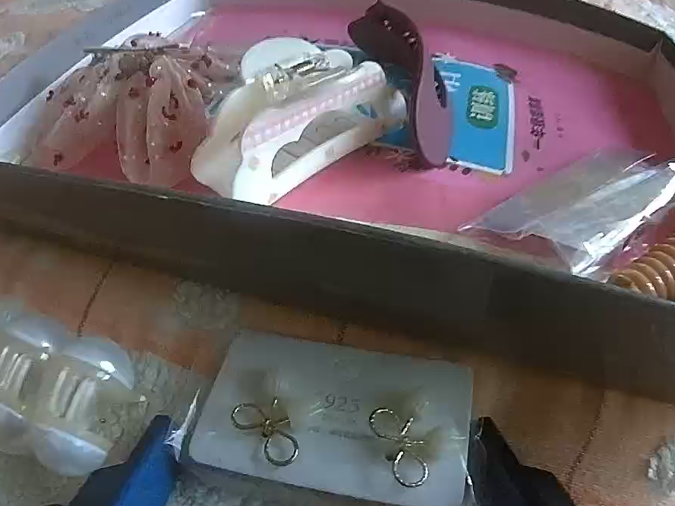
A ruler laid along the white earring card would read about 0.061 m.
